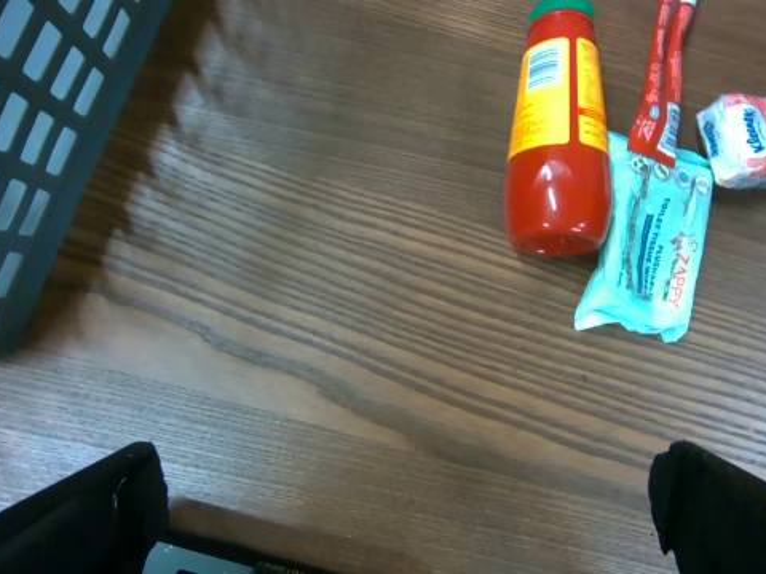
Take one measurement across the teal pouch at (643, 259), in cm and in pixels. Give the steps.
True size ≈ 10.1 cm
Edge pixels: (630, 329), (661, 166)
Size in the image = √((661 - 630)² + (329 - 166)²) = 166 px
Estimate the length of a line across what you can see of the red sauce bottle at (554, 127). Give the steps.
True size ≈ 5.2 cm
Edge pixels: (513, 127), (605, 127)
Size in the image = 605 - 513 = 92 px
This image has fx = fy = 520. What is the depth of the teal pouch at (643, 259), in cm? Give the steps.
Depth = focal length · true size / size in the image = 520 · 10.1 / 166 = 31.6 cm
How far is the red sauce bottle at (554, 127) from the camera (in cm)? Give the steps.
Depth = focal length · true size / size in the image = 520 · 5.2 / 92 = 29.4 cm
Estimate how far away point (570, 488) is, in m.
0.327
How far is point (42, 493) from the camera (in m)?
0.073
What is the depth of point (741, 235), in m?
0.342
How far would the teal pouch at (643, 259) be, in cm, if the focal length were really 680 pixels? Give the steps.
Depth = focal length · true size / size in the image = 680 · 10.1 / 166 = 41.4 cm
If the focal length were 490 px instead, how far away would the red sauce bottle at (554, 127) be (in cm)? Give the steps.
Depth = focal length · true size / size in the image = 490 · 5.2 / 92 = 27.7 cm
